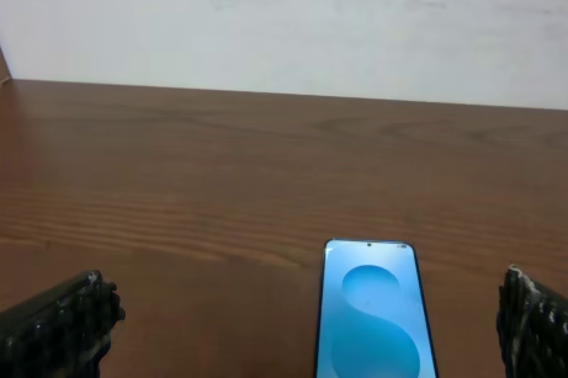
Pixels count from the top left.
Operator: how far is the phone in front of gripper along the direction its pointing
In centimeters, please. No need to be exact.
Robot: 11
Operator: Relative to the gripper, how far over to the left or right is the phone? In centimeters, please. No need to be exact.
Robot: 4 right
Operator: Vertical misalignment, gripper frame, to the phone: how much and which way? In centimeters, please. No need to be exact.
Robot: 15 down
